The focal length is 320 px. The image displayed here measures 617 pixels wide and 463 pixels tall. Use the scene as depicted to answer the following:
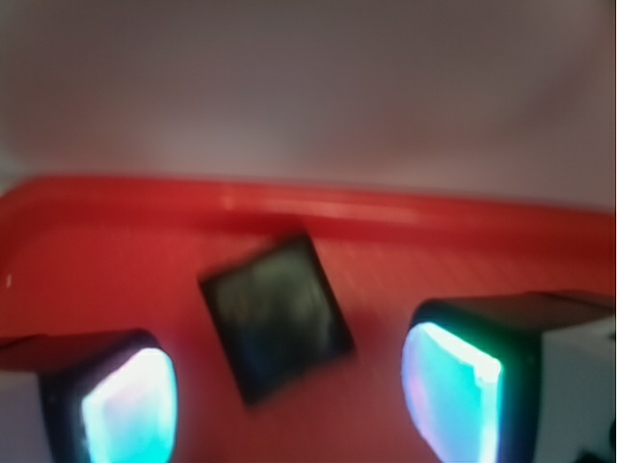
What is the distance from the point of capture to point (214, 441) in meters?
0.11

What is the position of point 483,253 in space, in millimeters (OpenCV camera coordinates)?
(76, 7, 124)

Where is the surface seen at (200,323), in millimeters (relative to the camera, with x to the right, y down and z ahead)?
(-36, 34, 123)

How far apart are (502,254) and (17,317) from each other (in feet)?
0.66

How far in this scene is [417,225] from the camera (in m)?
0.12

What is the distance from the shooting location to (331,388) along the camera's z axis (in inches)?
4.58

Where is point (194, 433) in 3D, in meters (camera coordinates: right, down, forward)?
(-0.037, 0.073, 0.113)

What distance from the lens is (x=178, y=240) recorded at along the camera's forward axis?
129 mm

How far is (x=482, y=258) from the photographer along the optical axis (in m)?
0.12

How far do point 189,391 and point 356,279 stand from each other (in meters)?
0.08

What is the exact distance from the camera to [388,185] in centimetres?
13.1

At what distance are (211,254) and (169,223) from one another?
0.071ft

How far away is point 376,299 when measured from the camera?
0.12 m

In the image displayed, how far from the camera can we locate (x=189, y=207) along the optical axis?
129mm

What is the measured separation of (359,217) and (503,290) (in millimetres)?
65

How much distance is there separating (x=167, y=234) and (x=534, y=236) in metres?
0.15

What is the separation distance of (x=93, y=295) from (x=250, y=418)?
7.8 centimetres

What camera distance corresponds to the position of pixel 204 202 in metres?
0.13
